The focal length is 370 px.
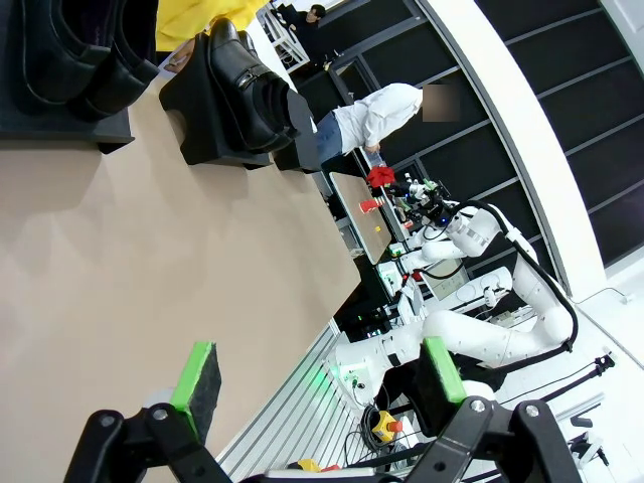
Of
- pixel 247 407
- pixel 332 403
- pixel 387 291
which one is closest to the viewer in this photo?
pixel 247 407

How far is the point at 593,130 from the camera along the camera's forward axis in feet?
10.892

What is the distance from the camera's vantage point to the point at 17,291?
23.6 cm

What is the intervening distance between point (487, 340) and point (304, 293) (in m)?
0.544

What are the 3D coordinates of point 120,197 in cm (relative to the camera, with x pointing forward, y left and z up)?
(40.5, 25.1, 6.1)

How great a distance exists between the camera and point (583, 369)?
272.8cm

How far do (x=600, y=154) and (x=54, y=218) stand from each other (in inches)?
190.31

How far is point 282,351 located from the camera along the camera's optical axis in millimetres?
593

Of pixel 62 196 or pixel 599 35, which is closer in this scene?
pixel 62 196

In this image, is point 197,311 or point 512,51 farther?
point 512,51

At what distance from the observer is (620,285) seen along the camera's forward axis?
3349 mm

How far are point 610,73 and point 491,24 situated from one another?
163.5 centimetres

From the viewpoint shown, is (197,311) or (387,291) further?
(387,291)

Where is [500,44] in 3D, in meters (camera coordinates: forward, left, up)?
(3.571, -2.168, 2.450)

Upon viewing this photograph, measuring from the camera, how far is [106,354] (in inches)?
11.80

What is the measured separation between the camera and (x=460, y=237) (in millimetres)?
1124

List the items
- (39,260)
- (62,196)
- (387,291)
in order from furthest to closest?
(387,291) → (62,196) → (39,260)

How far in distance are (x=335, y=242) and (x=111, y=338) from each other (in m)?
0.872

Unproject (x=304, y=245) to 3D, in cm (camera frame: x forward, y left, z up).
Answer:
(89.7, 4.2, 0.5)

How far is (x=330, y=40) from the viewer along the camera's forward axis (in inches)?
177.16

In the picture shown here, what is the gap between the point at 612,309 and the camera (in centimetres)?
315.6

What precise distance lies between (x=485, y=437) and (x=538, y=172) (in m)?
4.459

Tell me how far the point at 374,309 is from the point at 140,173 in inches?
67.19
